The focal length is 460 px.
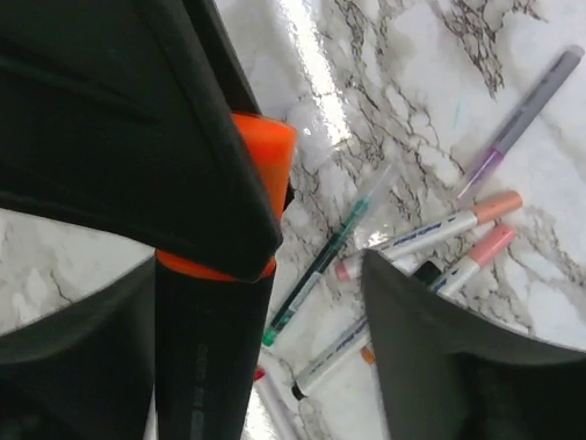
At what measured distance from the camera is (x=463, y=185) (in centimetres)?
29.0

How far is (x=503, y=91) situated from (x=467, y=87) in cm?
2.3

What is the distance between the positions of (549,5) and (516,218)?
137 millimetres

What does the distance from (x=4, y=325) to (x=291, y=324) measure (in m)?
0.200

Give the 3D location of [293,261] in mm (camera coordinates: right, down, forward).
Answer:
(0, 27, 299)

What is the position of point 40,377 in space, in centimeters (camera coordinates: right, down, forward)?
(-3.8, 2.4, 6.9)

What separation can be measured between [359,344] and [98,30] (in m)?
0.254

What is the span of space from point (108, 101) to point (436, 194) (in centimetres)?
25.1

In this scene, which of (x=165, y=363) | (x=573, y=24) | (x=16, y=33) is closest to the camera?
(x=16, y=33)

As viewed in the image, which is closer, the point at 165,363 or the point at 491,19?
the point at 165,363

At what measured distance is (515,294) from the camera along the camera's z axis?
0.293 meters

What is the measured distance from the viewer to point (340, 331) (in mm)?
300

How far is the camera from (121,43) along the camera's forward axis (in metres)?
0.070

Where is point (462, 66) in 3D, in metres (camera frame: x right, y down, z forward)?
(0.108, -0.098, 0.287)

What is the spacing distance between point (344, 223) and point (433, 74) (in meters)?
0.111

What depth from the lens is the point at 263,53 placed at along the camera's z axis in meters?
0.294

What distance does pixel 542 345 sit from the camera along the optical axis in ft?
0.254

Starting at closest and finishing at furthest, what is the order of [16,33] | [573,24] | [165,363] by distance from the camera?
[16,33], [165,363], [573,24]

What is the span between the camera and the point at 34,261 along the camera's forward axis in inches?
12.18

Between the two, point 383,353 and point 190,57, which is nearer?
point 190,57

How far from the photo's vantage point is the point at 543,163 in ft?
0.944

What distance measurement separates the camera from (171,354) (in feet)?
0.348

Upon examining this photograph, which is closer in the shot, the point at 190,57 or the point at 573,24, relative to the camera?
the point at 190,57
